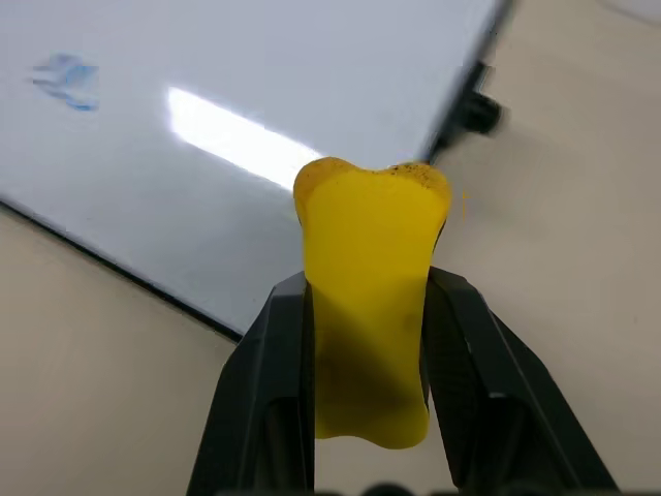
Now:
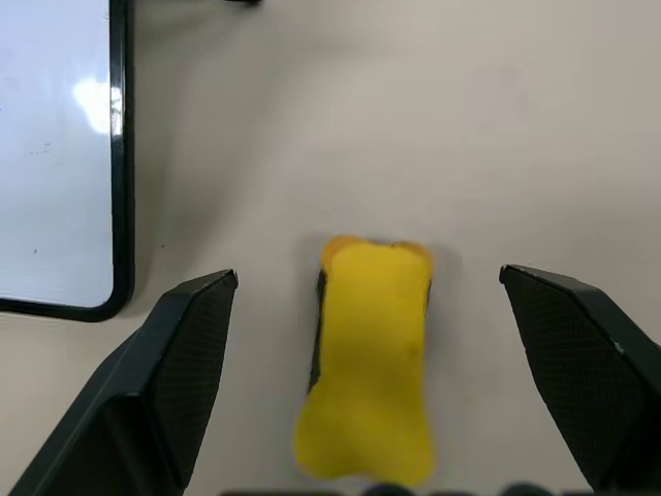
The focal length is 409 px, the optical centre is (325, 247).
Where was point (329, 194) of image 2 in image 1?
hidden
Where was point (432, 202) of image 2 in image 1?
hidden
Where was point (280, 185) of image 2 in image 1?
hidden
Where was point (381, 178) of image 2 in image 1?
hidden
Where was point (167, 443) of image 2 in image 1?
on the gripper
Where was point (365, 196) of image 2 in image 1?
hidden
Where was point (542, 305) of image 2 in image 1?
on the gripper
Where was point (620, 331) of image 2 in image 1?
on the gripper
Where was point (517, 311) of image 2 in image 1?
on the gripper
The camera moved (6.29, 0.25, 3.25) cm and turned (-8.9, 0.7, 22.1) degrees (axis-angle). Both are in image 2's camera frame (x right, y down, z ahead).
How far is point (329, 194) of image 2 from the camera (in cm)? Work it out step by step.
In image 1: hidden, so can't triangulate
Estimated depth ≈ 16.3 cm
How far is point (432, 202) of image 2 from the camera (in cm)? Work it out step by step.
In image 1: hidden, so can't triangulate
Estimated depth ≈ 16.4 cm
